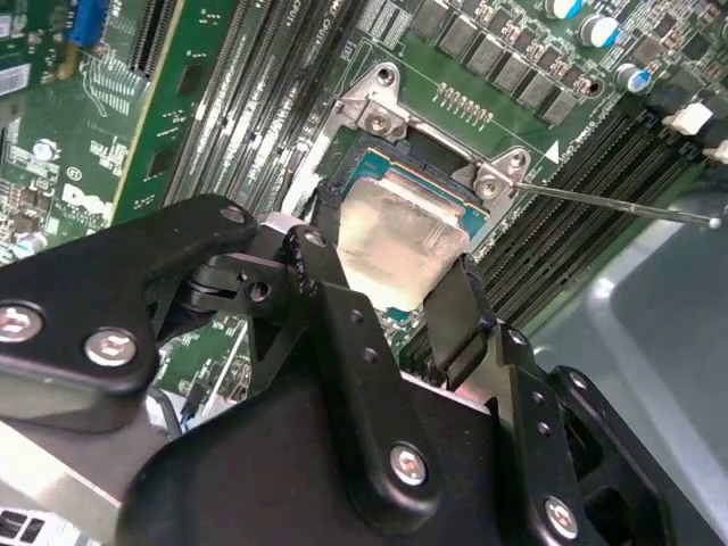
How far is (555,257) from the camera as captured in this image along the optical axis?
181mm

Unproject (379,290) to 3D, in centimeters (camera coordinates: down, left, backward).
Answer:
(0.7, -0.6, -15.5)

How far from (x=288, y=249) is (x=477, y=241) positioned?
0.093m

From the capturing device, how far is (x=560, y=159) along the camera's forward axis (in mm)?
162

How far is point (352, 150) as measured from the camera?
0.518 feet

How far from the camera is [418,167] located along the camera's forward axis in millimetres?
159

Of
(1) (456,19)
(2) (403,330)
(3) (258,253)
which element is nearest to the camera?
(3) (258,253)

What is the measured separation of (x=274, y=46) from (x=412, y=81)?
4.5 centimetres

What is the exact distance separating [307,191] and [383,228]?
0.041 metres

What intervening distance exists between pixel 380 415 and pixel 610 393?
132 mm

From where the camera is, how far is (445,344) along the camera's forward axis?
0.136 m

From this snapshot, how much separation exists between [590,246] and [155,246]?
0.162 meters

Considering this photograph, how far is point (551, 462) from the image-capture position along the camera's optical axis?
0.077 m

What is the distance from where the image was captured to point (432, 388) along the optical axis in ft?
0.298

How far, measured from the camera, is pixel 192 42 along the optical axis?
0.395 feet

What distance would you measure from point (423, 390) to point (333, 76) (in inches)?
4.18

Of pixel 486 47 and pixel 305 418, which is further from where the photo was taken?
pixel 486 47

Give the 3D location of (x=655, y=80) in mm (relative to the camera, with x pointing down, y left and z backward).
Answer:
(-61, -95, -143)

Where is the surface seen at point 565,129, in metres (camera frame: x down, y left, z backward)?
(-0.049, -0.071, -0.155)

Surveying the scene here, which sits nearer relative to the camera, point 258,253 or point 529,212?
point 258,253

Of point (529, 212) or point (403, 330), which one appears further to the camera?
point (403, 330)

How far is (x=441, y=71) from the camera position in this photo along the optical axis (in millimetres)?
145

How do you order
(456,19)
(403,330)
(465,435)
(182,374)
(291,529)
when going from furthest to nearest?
(182,374), (403,330), (456,19), (465,435), (291,529)
